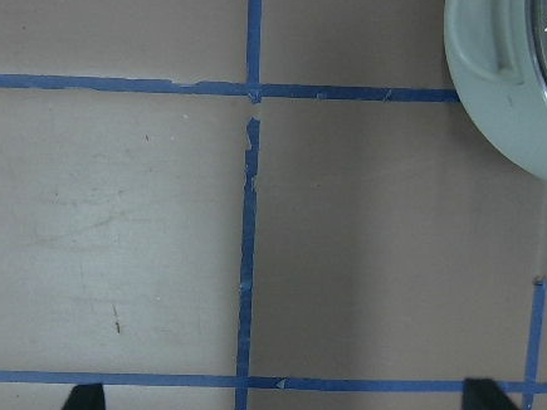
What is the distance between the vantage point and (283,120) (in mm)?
448

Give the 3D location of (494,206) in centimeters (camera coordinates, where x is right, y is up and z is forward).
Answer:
(17.4, -0.1, 47.5)

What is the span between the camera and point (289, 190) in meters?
0.458

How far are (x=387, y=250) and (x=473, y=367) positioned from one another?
0.409ft

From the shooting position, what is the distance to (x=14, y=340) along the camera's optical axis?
46.1 cm

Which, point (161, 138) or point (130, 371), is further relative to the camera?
point (130, 371)

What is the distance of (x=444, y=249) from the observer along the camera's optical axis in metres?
0.478

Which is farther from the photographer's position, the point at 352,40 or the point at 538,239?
the point at 538,239

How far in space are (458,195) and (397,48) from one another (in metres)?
0.125

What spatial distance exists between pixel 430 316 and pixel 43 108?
0.348 metres

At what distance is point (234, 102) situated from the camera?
44.2 centimetres

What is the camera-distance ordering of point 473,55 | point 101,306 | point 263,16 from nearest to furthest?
point 473,55 → point 263,16 → point 101,306

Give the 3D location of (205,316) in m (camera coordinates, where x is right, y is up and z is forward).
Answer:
(-0.055, -0.090, 0.471)

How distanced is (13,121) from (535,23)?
357mm

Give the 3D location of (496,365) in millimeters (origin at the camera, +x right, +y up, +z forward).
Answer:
(183, -132, 499)

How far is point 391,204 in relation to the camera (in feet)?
1.533

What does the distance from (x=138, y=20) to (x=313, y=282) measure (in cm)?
24.4

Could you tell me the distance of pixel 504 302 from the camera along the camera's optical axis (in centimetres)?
49.0

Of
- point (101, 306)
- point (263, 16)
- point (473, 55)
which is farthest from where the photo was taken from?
point (101, 306)

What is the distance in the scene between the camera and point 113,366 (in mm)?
472

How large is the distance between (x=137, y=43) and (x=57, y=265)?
0.607ft

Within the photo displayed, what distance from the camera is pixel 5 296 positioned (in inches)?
17.87
